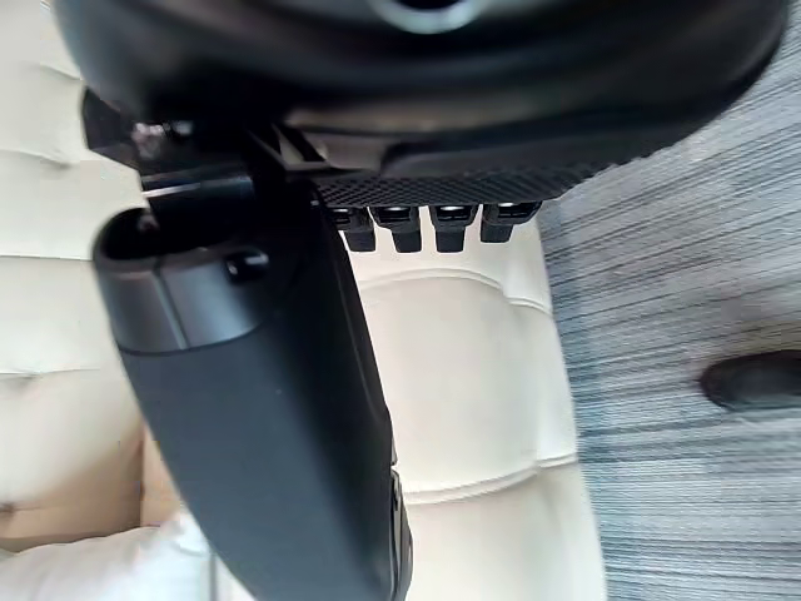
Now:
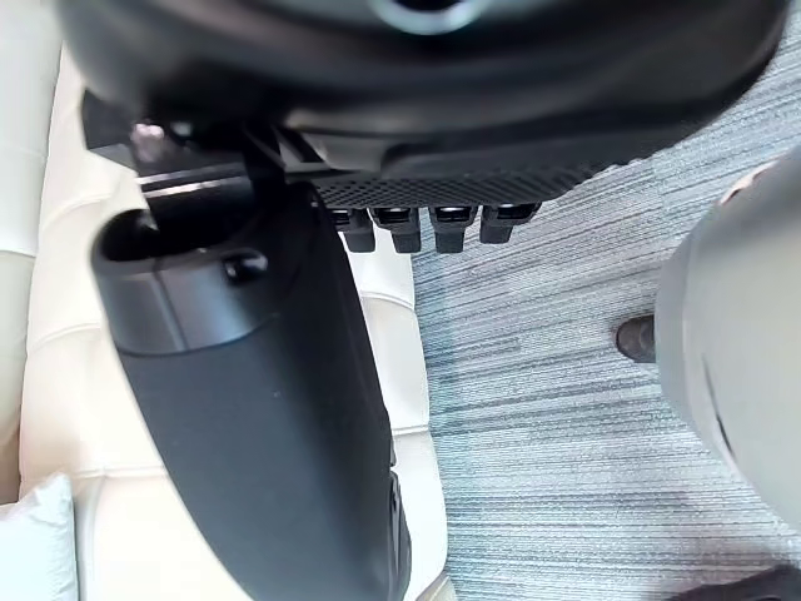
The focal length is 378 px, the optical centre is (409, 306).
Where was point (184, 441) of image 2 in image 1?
on the gripper
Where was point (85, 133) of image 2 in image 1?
on the gripper
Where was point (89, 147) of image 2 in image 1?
on the gripper
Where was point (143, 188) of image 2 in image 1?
on the gripper
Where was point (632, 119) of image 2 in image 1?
on the gripper
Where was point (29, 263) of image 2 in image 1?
hidden
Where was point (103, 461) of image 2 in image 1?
hidden
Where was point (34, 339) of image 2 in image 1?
hidden
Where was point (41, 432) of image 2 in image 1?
hidden
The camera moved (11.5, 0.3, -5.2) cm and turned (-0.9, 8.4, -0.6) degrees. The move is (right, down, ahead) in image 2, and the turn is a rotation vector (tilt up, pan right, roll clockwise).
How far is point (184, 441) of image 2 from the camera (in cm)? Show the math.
In image 1: it moves with the camera, so can't triangulate
Depth by eye ≈ 5.3 cm
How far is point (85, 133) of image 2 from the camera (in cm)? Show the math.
In image 1: it moves with the camera, so can't triangulate
Depth by eye ≈ 4.6 cm
